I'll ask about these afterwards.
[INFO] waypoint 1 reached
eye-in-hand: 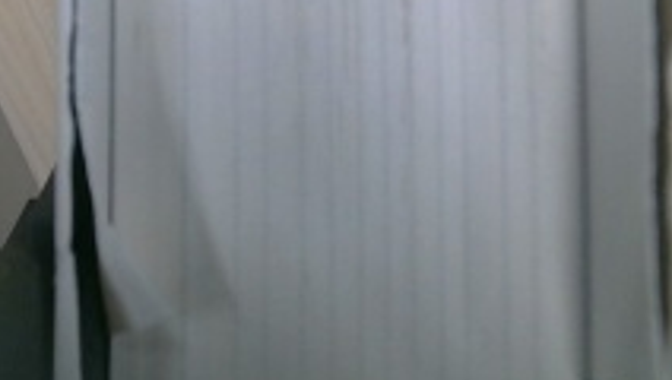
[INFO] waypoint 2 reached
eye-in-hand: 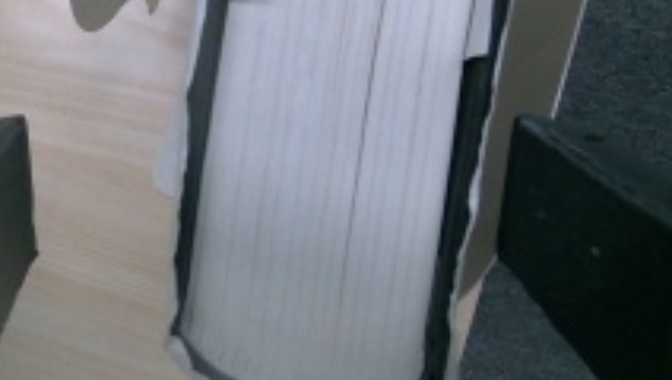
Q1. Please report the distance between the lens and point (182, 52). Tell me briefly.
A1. 29.4 cm, roughly.

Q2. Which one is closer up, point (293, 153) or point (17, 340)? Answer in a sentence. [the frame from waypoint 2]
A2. Point (293, 153) is closer to the camera.

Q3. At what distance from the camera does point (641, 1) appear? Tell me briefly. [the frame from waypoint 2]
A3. Maybe 101.9 cm.

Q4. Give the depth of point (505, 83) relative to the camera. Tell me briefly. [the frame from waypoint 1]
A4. Approximately 6.8 cm.

